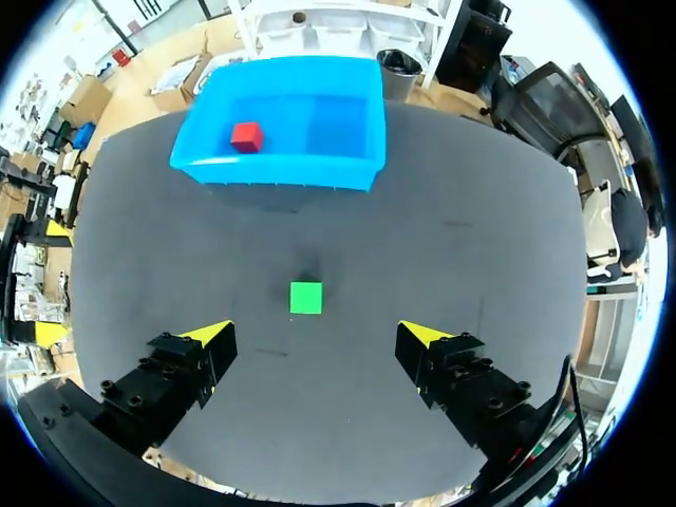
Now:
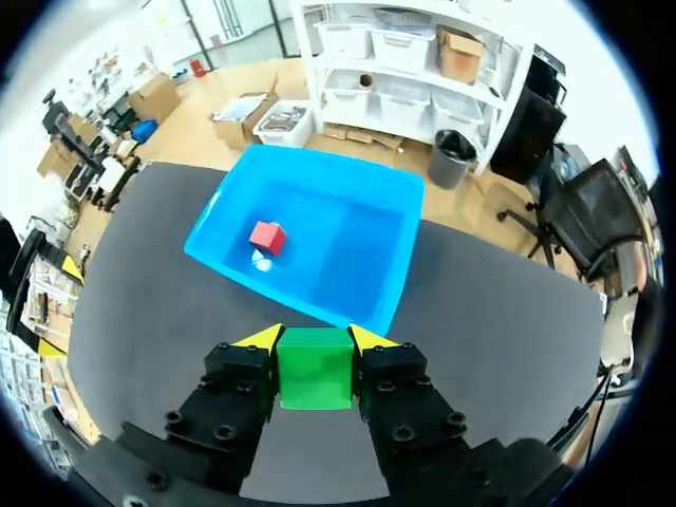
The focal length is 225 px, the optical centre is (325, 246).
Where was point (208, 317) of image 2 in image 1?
[204, 232]
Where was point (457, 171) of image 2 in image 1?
[405, 85]
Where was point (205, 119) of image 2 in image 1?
[142, 97]
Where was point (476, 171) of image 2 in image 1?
[424, 84]
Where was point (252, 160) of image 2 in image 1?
[217, 80]
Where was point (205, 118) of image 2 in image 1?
[142, 97]
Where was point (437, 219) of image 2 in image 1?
hidden
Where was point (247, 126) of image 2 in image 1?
[186, 89]
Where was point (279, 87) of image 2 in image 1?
[210, 45]
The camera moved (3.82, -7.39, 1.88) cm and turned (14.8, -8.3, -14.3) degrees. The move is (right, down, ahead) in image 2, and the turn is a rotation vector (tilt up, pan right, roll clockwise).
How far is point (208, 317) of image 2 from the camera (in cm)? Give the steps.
In image 1: (204, 232)
Lens distortion: too large to triangulate
Estimated depth ≈ 24.9 cm
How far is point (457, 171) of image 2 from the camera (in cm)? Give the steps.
In image 1: (405, 85)
Lens distortion: too large to triangulate
Estimated depth ≈ 97.1 cm
